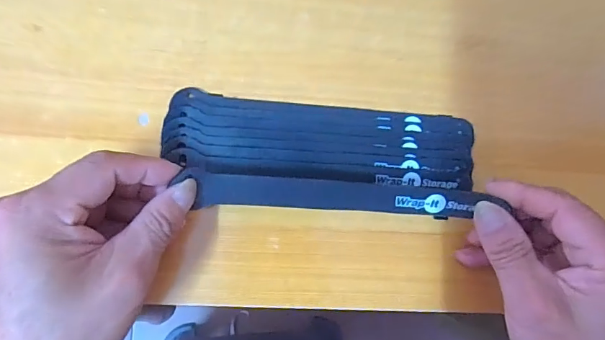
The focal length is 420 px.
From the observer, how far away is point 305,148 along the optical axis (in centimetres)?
27.1

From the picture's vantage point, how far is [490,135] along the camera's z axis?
0.564m

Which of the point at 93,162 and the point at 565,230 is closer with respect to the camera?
the point at 93,162

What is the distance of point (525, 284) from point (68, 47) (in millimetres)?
304

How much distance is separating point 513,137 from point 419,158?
1.092 ft

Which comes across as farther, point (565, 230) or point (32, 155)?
point (32, 155)

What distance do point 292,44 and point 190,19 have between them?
69 mm

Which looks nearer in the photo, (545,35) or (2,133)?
(2,133)

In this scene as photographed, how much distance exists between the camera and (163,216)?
8.59 inches

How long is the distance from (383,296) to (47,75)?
0.842 ft

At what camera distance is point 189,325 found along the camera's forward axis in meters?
0.724

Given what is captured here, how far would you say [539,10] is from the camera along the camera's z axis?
1.537ft

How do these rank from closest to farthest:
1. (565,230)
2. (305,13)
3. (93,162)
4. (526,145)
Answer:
(93,162)
(565,230)
(305,13)
(526,145)

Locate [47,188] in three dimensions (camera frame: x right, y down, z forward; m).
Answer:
(-0.112, 0.008, 0.183)

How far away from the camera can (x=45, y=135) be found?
0.257 m

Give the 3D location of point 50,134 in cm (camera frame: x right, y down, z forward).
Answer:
(-15.6, -2.2, 25.8)

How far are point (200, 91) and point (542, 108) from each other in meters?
0.431

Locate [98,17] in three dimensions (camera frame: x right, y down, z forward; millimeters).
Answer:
(-131, -98, 269)

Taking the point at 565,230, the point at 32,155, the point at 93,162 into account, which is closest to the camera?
the point at 93,162

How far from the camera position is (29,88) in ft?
0.855

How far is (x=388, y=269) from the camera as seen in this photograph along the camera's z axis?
278 mm

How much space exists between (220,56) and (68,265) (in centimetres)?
15.8

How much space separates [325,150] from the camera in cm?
27.2
